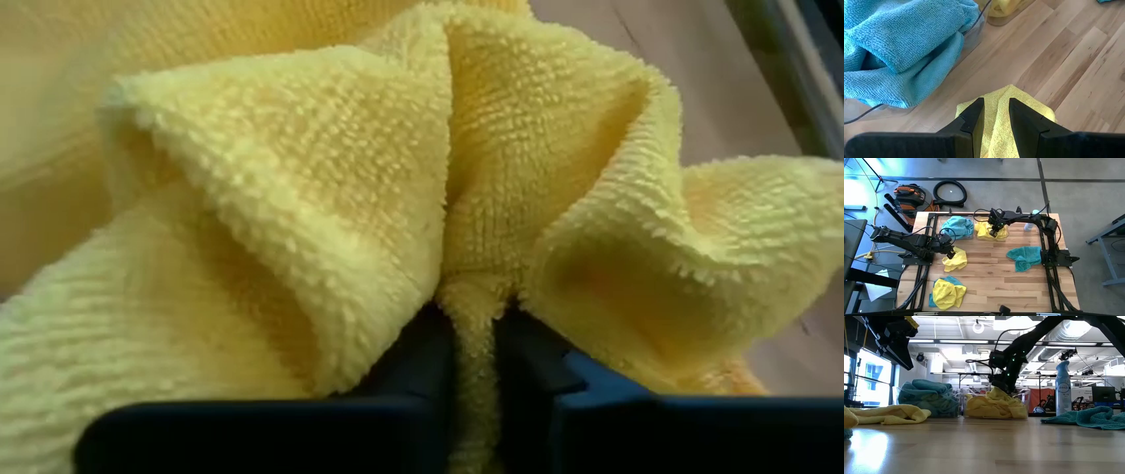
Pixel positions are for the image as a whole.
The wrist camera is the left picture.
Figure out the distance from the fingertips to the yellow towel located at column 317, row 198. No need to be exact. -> Approximately 5 centimeters.
